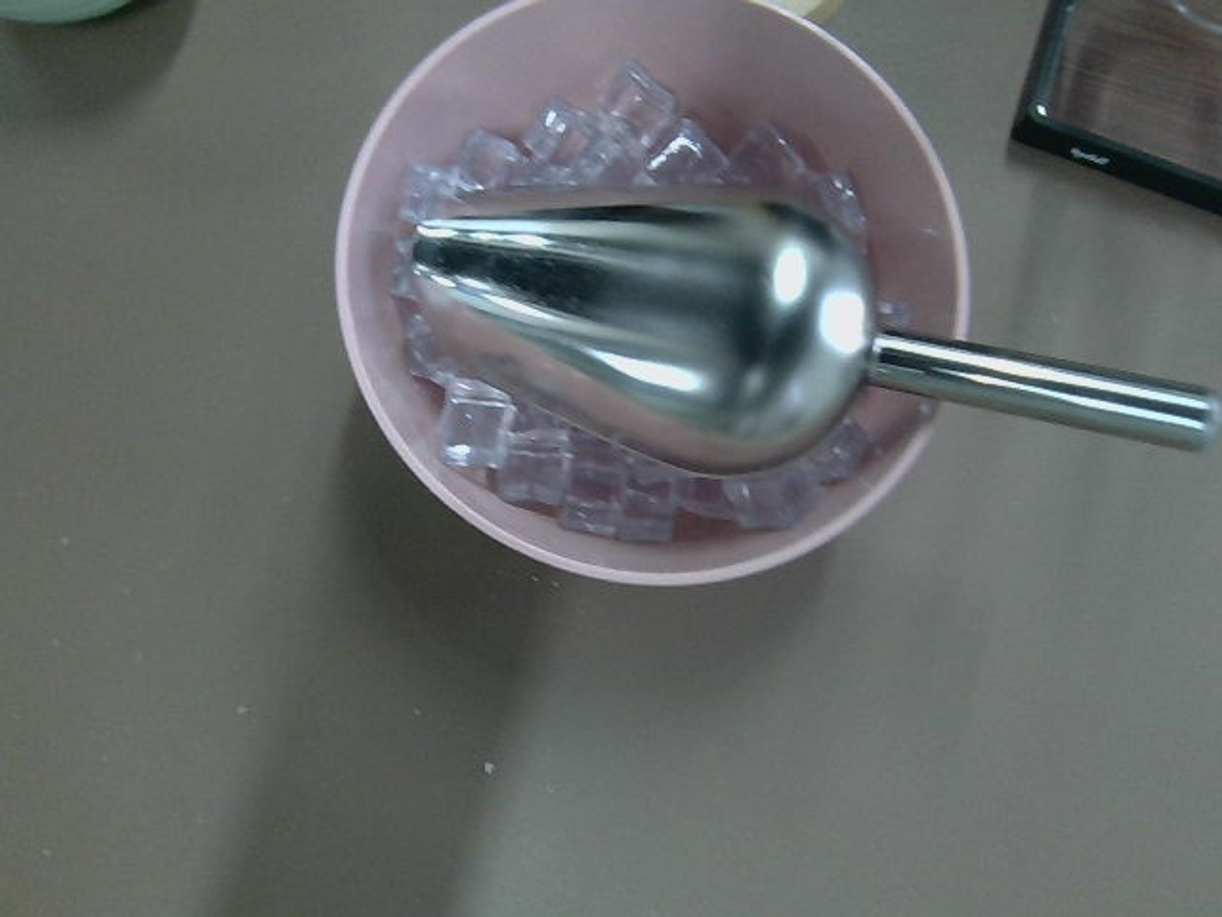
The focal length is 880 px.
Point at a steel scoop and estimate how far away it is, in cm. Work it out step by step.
Position in the image: (701, 333)
Edges: (815, 214), (815, 442)
Size in pixels = 442 - 214 = 228 px
Actual size ≈ 6.8 cm
Distance = focal length * actual size / size in pixels = 880 * 6.8 / 228 = 26.2 cm
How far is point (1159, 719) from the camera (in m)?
0.354
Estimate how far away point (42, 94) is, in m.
0.377
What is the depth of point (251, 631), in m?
0.346
